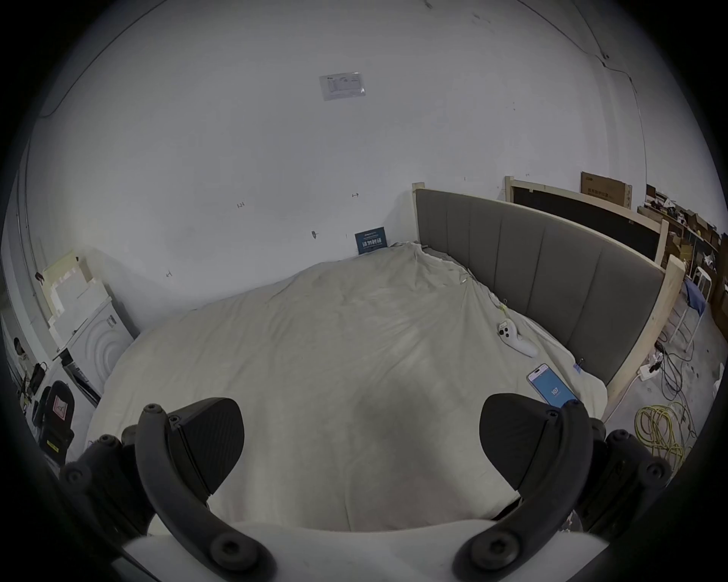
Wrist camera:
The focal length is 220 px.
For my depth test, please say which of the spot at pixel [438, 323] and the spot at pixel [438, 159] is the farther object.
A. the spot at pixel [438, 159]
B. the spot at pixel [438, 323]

A

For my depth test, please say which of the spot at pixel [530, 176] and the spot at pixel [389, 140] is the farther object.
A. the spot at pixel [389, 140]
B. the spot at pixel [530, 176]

B

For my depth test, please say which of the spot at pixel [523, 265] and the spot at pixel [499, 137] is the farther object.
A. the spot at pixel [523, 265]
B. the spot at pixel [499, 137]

B

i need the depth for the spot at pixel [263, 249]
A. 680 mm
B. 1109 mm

B

